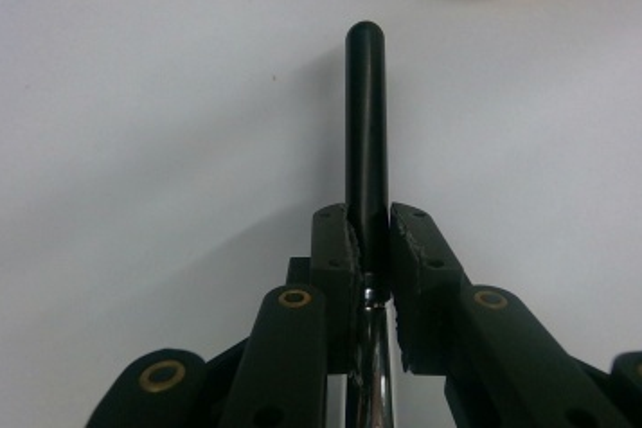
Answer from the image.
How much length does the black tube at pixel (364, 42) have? 6.4 cm
